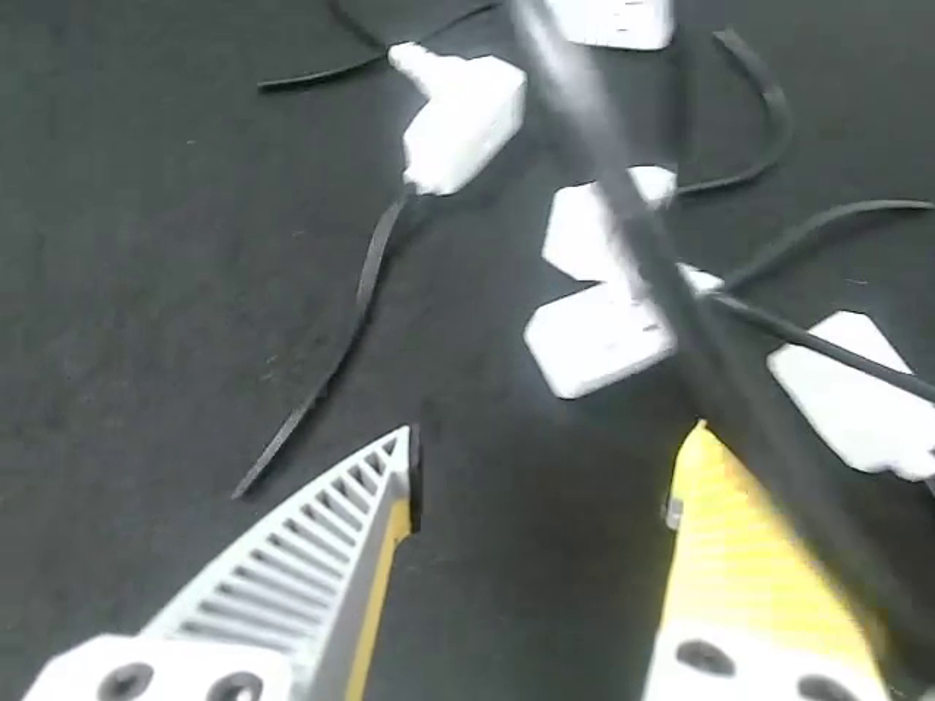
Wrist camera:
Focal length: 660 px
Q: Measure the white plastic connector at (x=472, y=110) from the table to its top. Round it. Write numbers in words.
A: Three centimetres.
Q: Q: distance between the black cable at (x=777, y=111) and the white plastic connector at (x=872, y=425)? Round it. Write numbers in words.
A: Fifteen centimetres.
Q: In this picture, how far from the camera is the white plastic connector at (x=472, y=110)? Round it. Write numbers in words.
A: Twenty-five centimetres.
